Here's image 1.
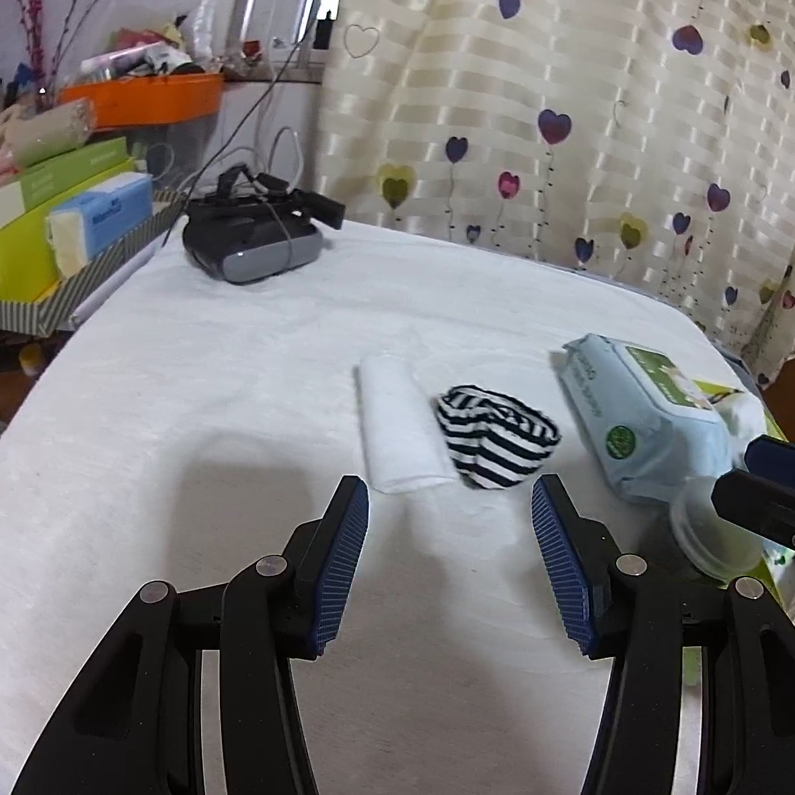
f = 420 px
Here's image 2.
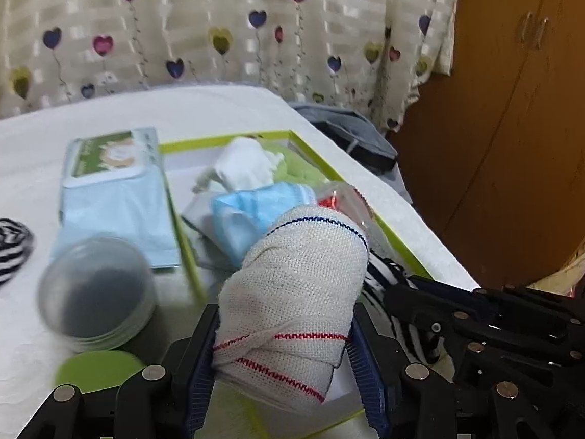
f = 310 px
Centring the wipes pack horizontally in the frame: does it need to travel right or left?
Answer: Right
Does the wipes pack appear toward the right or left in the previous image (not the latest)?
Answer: Right
